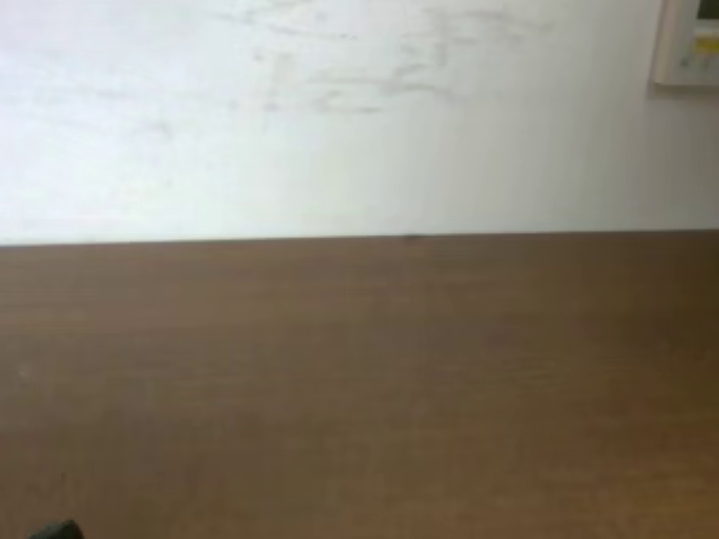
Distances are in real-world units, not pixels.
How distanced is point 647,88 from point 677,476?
0.39 metres

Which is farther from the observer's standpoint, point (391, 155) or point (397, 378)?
point (391, 155)

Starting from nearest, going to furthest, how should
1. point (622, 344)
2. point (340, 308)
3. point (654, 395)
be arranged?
point (654, 395) < point (622, 344) < point (340, 308)

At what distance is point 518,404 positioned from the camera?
410 millimetres

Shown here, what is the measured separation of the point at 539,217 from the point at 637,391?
26.4 centimetres

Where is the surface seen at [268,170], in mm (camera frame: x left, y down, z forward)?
(76, -84, 610)

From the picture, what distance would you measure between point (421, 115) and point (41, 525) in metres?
0.42

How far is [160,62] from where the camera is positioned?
566 millimetres

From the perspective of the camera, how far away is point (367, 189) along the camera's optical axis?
2.051 feet

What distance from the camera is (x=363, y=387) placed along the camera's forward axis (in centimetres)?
42.8

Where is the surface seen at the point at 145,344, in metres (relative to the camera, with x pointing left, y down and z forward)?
(0.141, 0.051, 0.473)

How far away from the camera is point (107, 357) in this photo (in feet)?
1.51

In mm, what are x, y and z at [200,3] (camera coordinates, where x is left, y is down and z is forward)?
(119, -202, 549)

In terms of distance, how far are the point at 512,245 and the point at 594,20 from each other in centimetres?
20.5

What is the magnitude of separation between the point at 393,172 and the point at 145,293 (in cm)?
23.3

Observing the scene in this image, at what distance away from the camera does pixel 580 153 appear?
2.054ft

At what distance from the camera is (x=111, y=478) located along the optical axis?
0.36 metres

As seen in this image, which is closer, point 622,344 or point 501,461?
point 501,461

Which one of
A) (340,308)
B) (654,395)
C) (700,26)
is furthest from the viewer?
(700,26)

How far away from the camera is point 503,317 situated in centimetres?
50.7

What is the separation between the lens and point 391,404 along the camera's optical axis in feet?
1.35

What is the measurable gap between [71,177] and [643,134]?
0.50m

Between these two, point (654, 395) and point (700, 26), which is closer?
point (654, 395)
